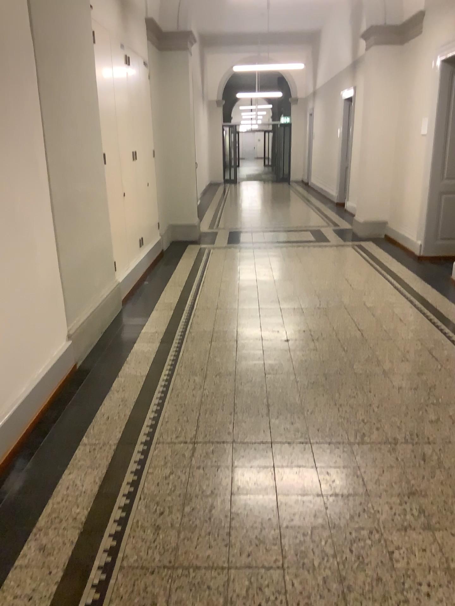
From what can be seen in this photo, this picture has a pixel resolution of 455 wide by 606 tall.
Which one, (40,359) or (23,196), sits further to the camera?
(40,359)

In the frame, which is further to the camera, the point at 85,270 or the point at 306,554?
the point at 85,270

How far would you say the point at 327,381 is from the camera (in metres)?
3.34

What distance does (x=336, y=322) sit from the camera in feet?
14.5

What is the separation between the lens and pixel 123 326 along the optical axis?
4449 millimetres

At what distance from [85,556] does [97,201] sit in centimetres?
297

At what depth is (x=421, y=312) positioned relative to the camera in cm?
464

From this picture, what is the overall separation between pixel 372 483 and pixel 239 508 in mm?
636

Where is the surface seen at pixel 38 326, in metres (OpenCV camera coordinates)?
(-1.11, 0.18, 2.96)

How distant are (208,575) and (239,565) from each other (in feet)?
0.39

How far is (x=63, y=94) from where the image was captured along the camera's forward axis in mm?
3475

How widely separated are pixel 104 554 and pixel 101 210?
3.05 m

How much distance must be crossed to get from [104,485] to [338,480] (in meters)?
1.09

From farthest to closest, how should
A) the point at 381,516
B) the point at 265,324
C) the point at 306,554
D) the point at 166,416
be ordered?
1. the point at 265,324
2. the point at 166,416
3. the point at 381,516
4. the point at 306,554

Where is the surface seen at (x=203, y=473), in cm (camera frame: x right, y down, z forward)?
(-11, 85, 241)

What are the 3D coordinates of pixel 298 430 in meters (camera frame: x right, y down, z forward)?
(0.39, 0.74, 2.76)

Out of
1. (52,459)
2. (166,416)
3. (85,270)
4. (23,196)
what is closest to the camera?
(52,459)

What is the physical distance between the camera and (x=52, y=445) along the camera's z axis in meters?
2.65

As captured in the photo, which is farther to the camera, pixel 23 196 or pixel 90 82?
pixel 90 82

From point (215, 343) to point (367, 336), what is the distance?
4.05 feet

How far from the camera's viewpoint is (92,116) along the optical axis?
13.5ft

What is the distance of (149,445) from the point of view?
2.65 metres

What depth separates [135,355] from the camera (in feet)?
12.6
